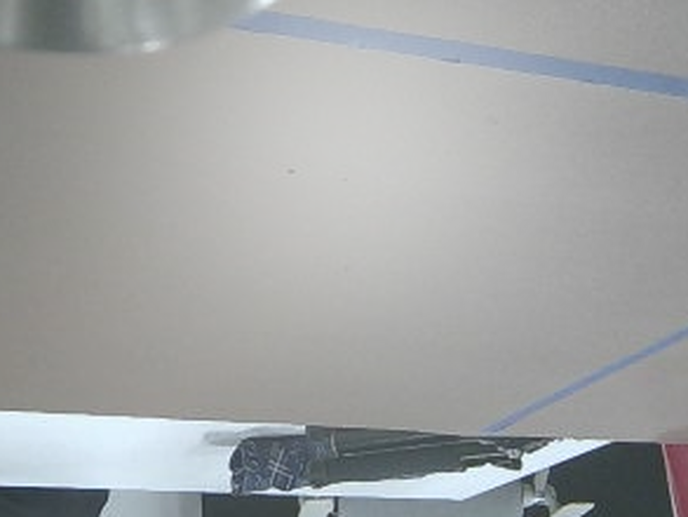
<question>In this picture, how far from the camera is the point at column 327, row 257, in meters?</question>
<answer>About 0.460 meters from the camera.</answer>
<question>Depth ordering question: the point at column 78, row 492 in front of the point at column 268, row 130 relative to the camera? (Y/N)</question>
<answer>N.</answer>
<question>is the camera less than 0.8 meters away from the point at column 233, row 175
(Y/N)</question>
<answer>Y.</answer>
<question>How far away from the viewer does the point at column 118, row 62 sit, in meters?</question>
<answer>Approximately 0.313 meters.</answer>
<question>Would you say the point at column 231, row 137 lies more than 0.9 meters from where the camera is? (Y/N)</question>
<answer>N.</answer>
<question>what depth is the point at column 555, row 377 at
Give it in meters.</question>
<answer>0.649 meters or so.</answer>
